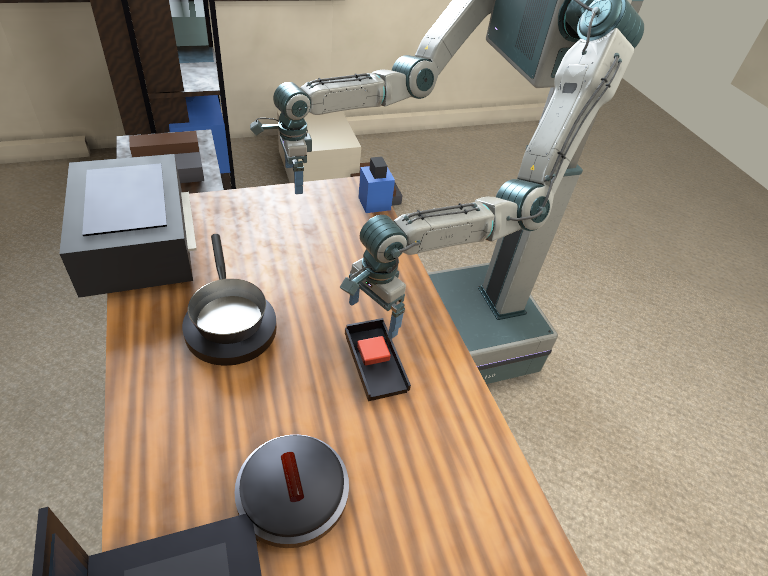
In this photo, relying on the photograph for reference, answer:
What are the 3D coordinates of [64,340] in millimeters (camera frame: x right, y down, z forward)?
(-1256, 206, 2154)

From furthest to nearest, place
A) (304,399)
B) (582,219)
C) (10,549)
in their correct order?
(582,219)
(10,549)
(304,399)

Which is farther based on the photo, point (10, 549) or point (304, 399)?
point (10, 549)

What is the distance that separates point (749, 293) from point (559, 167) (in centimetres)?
220.3

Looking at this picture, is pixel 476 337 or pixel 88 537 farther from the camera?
pixel 476 337

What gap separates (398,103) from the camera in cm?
347.0

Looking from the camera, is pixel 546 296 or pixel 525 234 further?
pixel 546 296

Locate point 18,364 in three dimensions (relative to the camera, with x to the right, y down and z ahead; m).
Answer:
(-1.374, 0.287, 2.059)

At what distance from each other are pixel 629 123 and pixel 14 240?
3.856 m

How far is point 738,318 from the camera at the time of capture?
2621mm

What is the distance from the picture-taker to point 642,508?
1903mm

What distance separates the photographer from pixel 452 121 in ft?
11.831

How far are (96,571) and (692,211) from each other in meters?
3.387

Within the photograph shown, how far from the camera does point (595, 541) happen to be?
1807 mm

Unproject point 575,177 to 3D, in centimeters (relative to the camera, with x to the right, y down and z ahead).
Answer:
(59.0, -34.0, 168.7)

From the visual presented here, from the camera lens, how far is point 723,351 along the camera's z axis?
2461mm

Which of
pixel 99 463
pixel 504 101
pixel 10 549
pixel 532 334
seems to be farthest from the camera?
pixel 504 101

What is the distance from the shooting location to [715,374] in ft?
7.750

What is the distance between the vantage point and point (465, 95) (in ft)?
11.760

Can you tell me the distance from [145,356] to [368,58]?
2.521m

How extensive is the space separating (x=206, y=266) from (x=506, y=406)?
1.292 m

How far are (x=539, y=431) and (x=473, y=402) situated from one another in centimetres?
99.4

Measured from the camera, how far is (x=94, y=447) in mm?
1863
